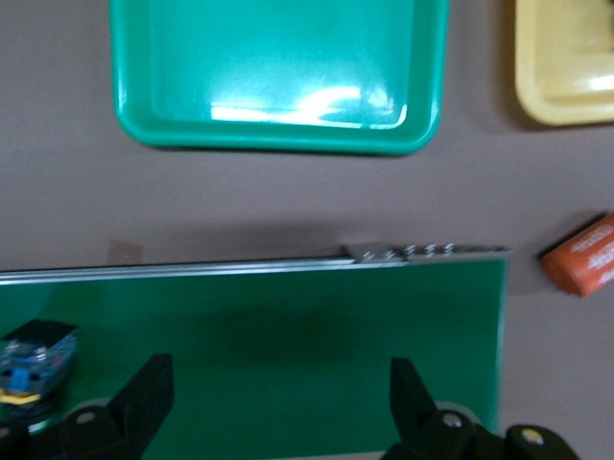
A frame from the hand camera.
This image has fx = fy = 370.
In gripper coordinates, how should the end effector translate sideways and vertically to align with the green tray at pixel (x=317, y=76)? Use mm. right: 19 mm and up: 171 mm
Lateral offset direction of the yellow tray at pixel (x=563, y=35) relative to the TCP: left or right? right
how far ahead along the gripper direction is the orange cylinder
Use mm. 144 mm
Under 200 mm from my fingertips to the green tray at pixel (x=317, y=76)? nope
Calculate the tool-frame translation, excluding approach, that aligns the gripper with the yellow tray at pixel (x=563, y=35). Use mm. right: 224 mm and up: 205 mm
